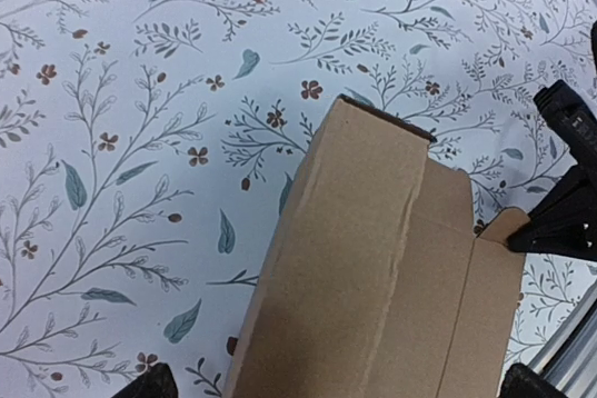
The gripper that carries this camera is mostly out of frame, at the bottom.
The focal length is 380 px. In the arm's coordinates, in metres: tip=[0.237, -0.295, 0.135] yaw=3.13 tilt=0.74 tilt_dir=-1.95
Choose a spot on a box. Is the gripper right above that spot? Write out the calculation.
Box: pixel (320, 362)
Spot straight below the gripper: (308, 368)
Offset right in the picture ≈ 0.004 m
Offset up in the picture ≈ 0.002 m
Picture right, in the arm's axes = (cos(yaw), sin(yaw)) = (cos(3.13), sin(3.13)) = (-1.000, 0.012)
Picture up, in the arm's axes = (-sin(yaw), cos(yaw)) = (-0.012, -1.000)
Move = offset right · picture right + offset up · picture up = 0.004 · (-1.000, 0.012) + 0.002 · (-0.012, -1.000) = (-0.004, -0.002) m
New position = tip + move = (0.237, -0.295) + (-0.004, -0.002) = (0.233, -0.297) m
Length of the move = √((-0.004)² + (-0.002)²) = 0.004 m
Lined up (within 0.02 m)? 0.004 < 0.02, so yes
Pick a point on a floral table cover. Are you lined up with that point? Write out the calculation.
Floral table cover: pixel (167, 71)
Spot straight below the gripper: (308, 368)
Offset right in the picture ≈ -0.082 m
Offset up in the picture ≈ 0.170 m
Picture right, in the arm's axes = (cos(yaw), sin(yaw)) = (cos(3.13), sin(3.13)) = (-1.000, 0.012)
Picture up, in the arm's axes = (-sin(yaw), cos(yaw)) = (-0.012, -1.000)
Move = offset right · picture right + offset up · picture up = -0.082 · (-1.000, 0.012) + 0.170 · (-0.012, -1.000) = (0.080, -0.171) m
New position = tip + move = (0.237, -0.295) + (0.080, -0.171) = (0.317, -0.466) m
Length of the move = √(0.080² + (-0.171)²) = 0.189 m
Lined up (within 0.02 m)? 0.189 ≥ 0.02, so no
